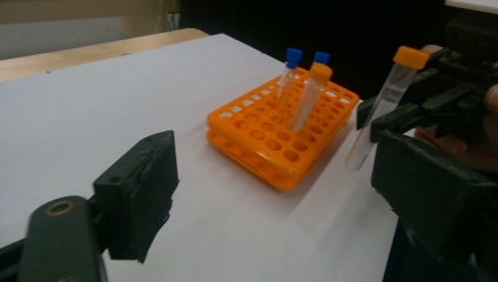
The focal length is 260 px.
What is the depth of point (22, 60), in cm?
41.6
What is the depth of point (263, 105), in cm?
33.4
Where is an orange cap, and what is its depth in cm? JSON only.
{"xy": [410, 56], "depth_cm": 18.3}
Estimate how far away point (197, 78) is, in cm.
45.0
